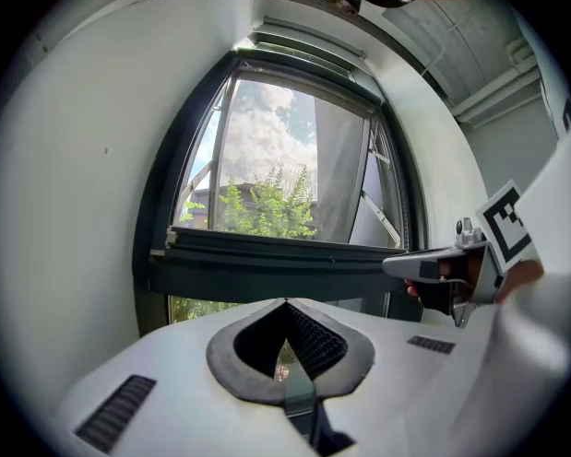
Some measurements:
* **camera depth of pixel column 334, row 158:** 59.2 cm
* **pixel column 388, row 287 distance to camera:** 34.5 cm
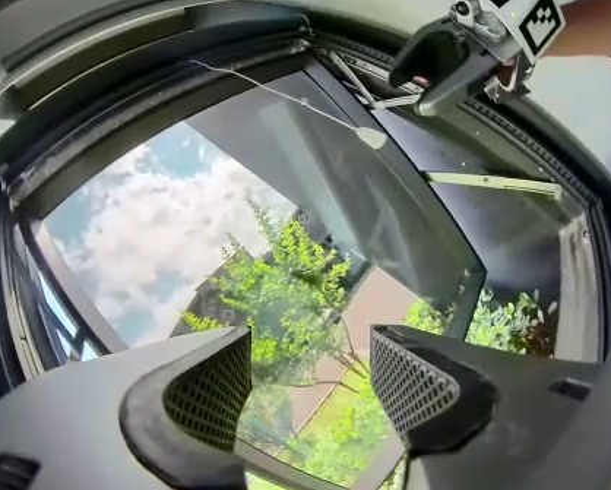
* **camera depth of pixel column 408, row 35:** 31.8 cm
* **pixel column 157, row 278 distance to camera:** 27.6 cm
